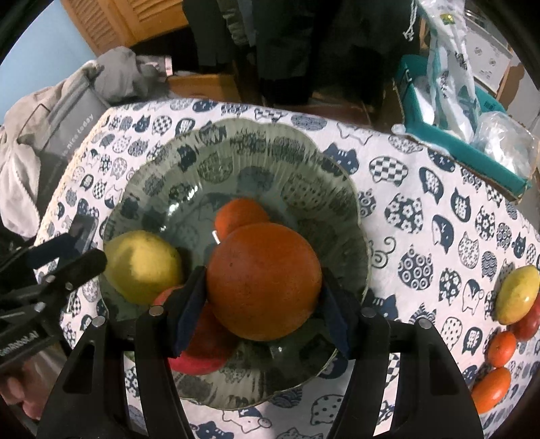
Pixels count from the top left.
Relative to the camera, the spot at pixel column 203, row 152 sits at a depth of twenty-three centimetres.
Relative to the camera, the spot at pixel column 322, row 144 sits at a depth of twenty centimetres.
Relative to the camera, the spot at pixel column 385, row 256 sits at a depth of fourteen centimetres.
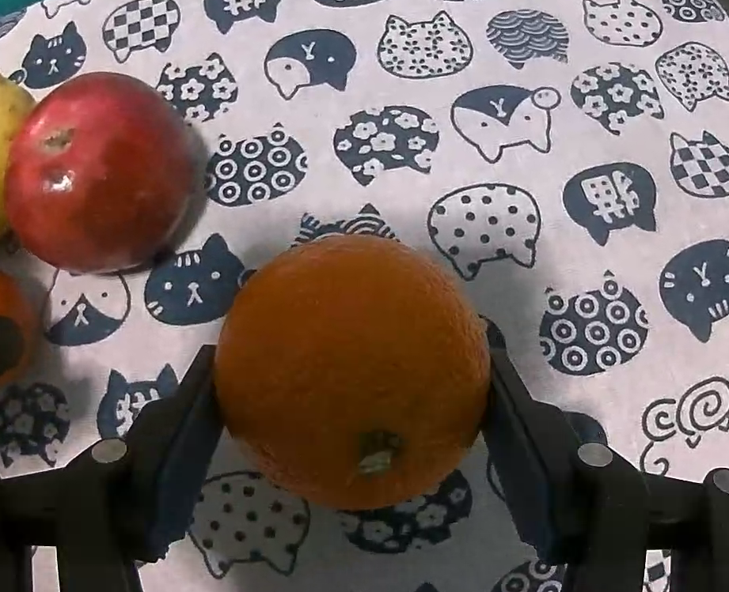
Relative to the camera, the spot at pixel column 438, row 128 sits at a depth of nineteen centimetres.
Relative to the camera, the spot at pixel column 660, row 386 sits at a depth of fifteen centimetres.
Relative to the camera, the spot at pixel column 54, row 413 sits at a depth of sixteen centimetres.
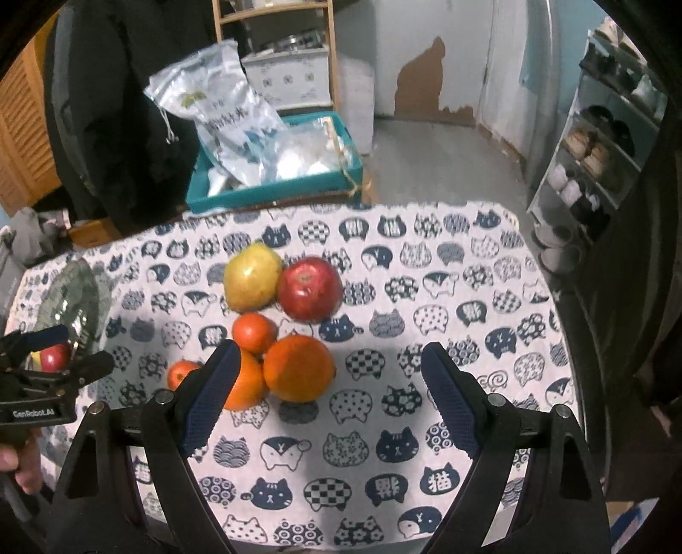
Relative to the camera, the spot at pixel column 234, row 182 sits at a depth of fifty-one centimetres.
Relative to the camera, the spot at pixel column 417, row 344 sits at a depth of twenty-seven centimetres.
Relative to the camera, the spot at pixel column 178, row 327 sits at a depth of twenty-eight centimetres.
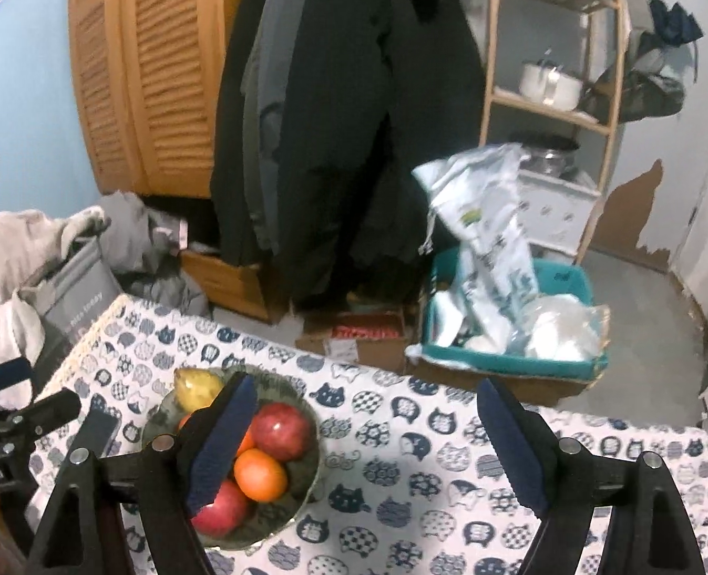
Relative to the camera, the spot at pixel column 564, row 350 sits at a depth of forty-eight centimetres.
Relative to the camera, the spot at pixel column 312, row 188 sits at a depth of fifty centimetres.
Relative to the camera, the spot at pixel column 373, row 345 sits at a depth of seventy-seven centimetres.
